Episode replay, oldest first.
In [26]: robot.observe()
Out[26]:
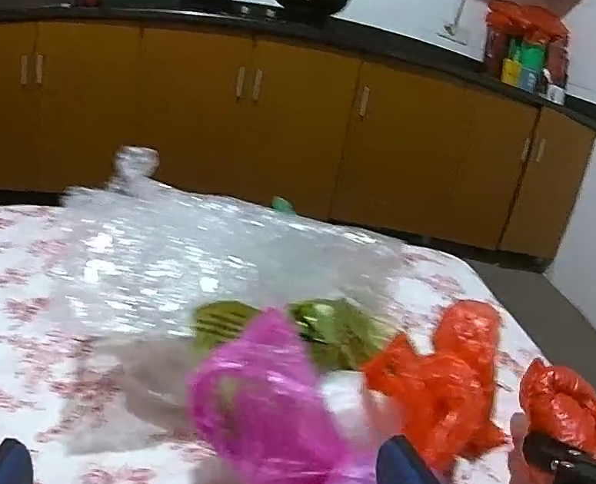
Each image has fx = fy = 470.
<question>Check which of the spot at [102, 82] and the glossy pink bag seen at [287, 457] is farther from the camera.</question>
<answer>The spot at [102, 82] is the farther one.</answer>
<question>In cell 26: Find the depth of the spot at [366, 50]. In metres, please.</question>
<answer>It's about 1.60 metres away.</answer>
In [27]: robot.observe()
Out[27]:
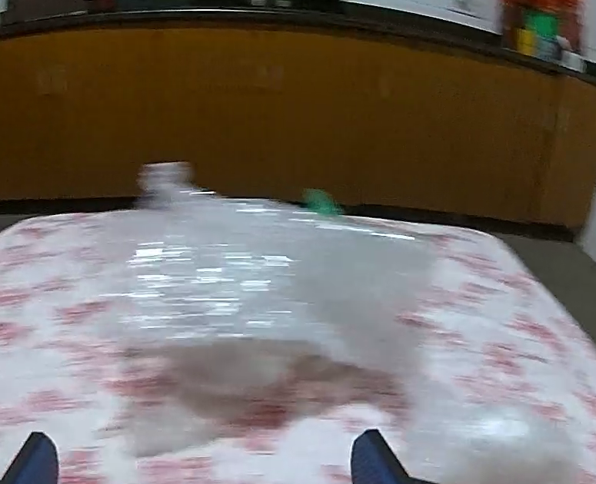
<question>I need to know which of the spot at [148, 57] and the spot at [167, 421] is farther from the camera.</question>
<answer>My answer is the spot at [148, 57].</answer>
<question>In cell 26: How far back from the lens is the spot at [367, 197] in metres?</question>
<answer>Maybe 1.83 metres.</answer>
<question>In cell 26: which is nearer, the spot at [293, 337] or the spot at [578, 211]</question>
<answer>It's the spot at [293, 337].</answer>
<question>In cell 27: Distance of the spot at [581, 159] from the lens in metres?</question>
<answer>It's about 1.84 metres away.</answer>
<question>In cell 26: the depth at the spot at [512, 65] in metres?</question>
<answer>Somewhere near 2.00 metres.</answer>
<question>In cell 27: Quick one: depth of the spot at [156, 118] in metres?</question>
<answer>About 1.59 metres from the camera.</answer>
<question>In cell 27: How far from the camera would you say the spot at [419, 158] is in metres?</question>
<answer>Looks like 1.78 metres.</answer>
